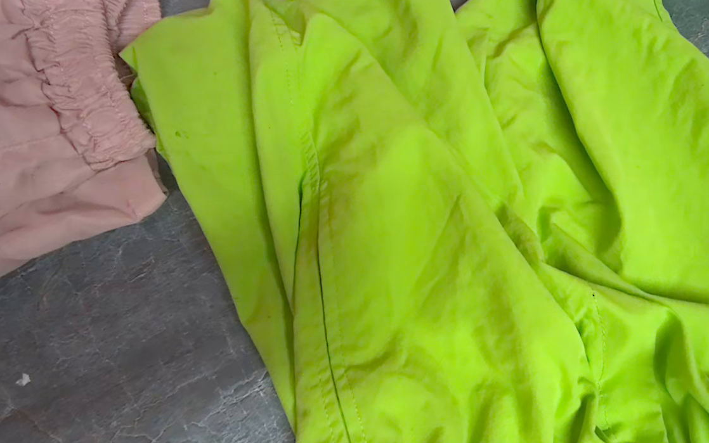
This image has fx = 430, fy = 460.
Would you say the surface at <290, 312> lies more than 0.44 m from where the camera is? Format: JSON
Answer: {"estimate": false}
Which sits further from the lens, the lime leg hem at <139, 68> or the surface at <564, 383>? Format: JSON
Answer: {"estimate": "lime leg hem at <139, 68>"}
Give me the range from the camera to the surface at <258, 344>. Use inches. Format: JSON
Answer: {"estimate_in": 10.1}
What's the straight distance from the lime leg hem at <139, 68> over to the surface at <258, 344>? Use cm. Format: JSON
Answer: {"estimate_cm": 16.8}
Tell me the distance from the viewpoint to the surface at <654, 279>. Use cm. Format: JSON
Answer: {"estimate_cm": 25.8}
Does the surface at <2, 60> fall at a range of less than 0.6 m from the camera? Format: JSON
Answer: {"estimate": true}
